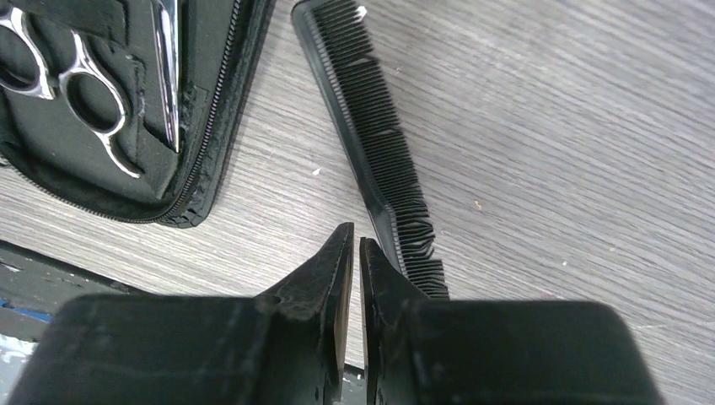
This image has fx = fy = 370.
The gripper needs to line up with the scissors at (x=38, y=89); what side-to-side move does that take in centimeters? Positive means right. -> -11.9
What's the sideways correction so the jaws line up with the zip case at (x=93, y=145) in centimeters? Count right as positive. -> -11.1
